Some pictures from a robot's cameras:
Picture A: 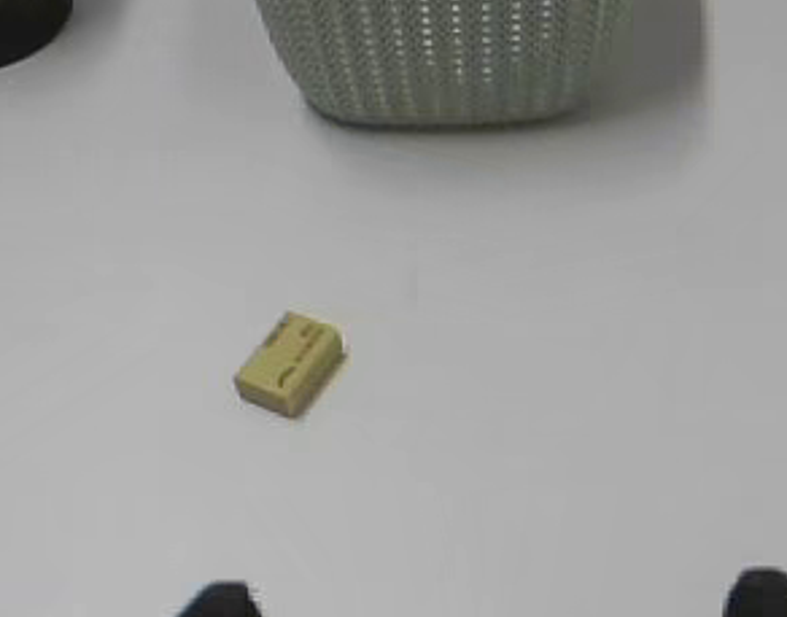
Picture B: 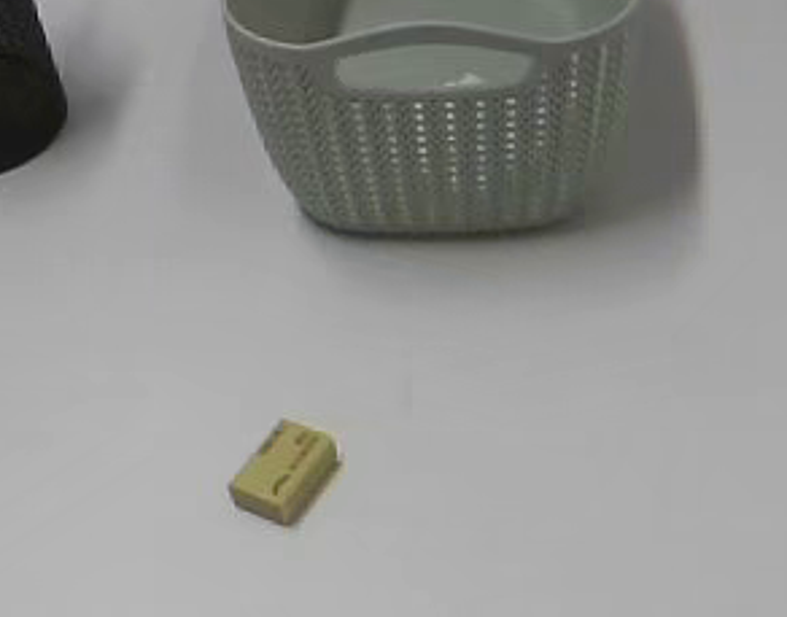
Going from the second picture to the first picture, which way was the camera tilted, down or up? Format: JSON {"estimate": "down"}
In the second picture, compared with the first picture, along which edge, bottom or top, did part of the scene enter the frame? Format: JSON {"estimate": "top"}
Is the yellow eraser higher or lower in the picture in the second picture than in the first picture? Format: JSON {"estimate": "lower"}
